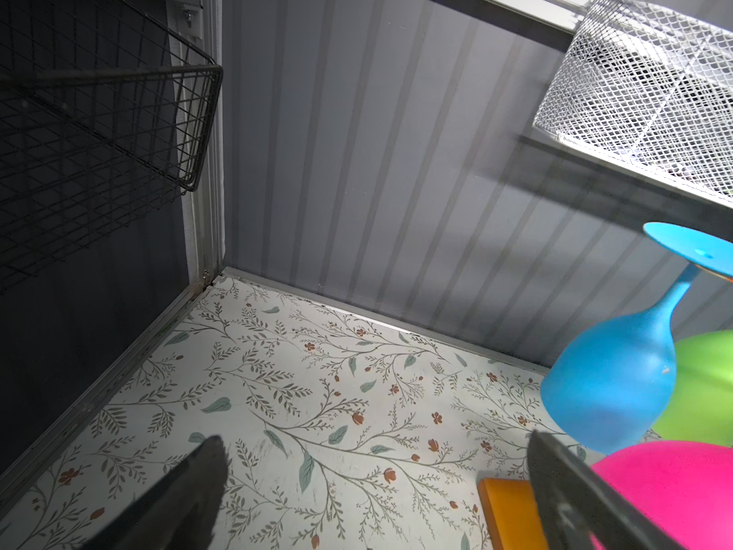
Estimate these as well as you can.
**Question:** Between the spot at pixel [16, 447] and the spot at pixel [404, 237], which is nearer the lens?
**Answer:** That would be the spot at pixel [16, 447].

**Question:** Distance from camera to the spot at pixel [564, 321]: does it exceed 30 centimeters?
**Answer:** yes

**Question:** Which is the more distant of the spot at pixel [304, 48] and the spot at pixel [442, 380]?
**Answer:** The spot at pixel [442, 380], it's more distant.

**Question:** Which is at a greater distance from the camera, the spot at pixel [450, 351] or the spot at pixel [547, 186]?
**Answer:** Probably the spot at pixel [450, 351].

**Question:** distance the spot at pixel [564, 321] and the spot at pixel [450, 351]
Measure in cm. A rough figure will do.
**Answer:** 22 centimeters

